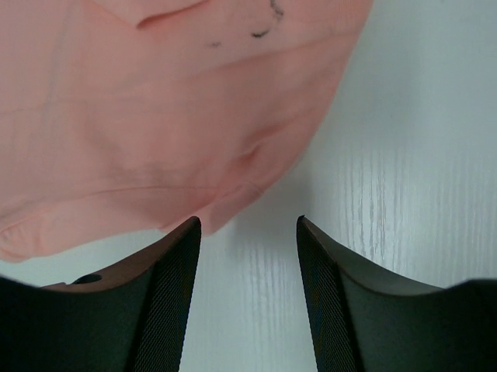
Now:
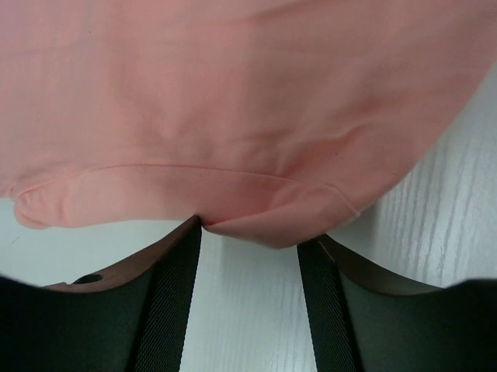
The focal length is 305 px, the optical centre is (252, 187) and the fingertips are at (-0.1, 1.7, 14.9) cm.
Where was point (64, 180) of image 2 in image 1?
[40, 214]
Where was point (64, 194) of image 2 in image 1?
[40, 227]
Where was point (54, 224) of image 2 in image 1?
[33, 255]
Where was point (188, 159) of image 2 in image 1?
[146, 182]
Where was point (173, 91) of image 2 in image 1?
[131, 134]
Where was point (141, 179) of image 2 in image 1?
[110, 202]
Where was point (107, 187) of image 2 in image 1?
[82, 215]
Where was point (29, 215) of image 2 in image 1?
[9, 249]
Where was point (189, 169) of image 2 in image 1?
[148, 189]
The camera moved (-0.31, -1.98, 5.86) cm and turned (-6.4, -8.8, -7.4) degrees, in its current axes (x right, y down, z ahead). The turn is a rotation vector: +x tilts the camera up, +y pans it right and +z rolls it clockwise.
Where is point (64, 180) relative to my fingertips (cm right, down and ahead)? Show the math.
Match in image 1: (40, 214)
Lens distortion: small
With the camera's turn undone = (40, 214) rotated by (6.4, 8.8, 7.4) degrees = (104, 157)
Parallax in x = 104 - 64 = 40 px
Pixels from centre = 104 - 252 = -148 px
Depth = (focal length · move right - pixels from centre · move ahead) / parallax = (305 · (-0.31) - (-148) · 5.86) / 40 = (-94.55 - (-867.28)) / 40 = 772.73 / 40 = 19.3 cm
Right of the camera = (x - centre x) · depth / focal length = (64 - 252) · 19.3 / 305 = -11.9 cm
Down from the camera = (y - centre y) · depth / focal length = (180 - 187) · 19.3 / 305 = -0.4 cm
Offset = (right, down, depth) - fingertips = (-11.9, -0.4, 19.3) - (-0.1, 1.7, 14.9) = (-11.8, -2.1, 4.4) cm
Between the fingers? no
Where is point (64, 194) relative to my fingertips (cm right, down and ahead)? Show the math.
Match in image 1: (40, 227)
Lens distortion: small
With the camera's turn undone = (40, 227) rotated by (6.4, 8.8, 7.4) degrees = (103, 169)
Parallax in x = 103 - 64 = 39 px
Pixels from centre = 103 - 252 = -149 px
Depth = (focal length · move right - pixels from centre · move ahead) / parallax = (305 · (-0.31) - (-149) · 5.86) / 39 = (-94.55 - (-873.14)) / 39 = 778.59 / 39 = 20.0 cm
Right of the camera = (x - centre x) · depth / focal length = (64 - 252) · 20.0 / 305 = -12.3 cm
Down from the camera = (y - centre y) · depth / focal length = (194 - 187) · 20.0 / 305 = 0.5 cm
Offset = (right, down, depth) - fingertips = (-12.3, 0.5, 20.0) - (-0.1, 1.7, 14.9) = (-12.2, -1.2, 5.1) cm
Between the fingers? no
